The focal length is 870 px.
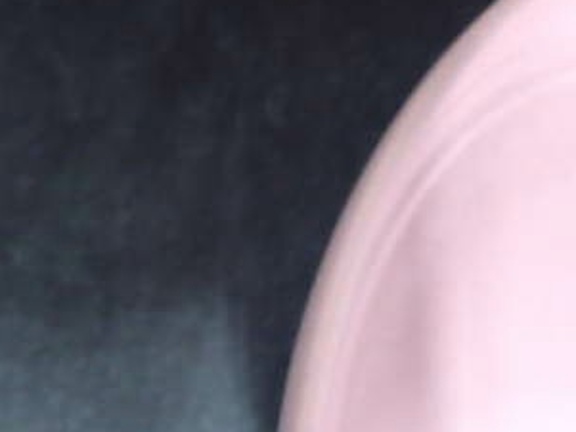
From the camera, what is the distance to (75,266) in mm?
160

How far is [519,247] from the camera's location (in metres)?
0.179

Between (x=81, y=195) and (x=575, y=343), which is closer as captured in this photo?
(x=81, y=195)

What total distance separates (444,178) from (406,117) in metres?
0.019

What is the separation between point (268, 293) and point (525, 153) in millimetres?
59

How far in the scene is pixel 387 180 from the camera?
0.145m

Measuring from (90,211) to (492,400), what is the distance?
0.287 ft

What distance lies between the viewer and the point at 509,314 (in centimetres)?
17.7

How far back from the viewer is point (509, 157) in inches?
6.92

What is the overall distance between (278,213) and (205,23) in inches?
1.53

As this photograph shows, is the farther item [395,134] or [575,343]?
[575,343]

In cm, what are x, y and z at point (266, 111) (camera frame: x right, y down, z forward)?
(-0.4, -2.0, 17.3)

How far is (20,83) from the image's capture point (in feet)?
0.522

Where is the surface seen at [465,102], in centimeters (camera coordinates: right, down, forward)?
(3.3, -2.1, 16.5)

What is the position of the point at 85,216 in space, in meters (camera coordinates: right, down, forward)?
(-0.038, 0.000, 0.161)

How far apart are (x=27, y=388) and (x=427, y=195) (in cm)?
8.3

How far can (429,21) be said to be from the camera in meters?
0.185

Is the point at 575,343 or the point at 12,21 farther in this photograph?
the point at 575,343

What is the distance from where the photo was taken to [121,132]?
0.164 metres

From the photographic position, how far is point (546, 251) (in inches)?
7.16
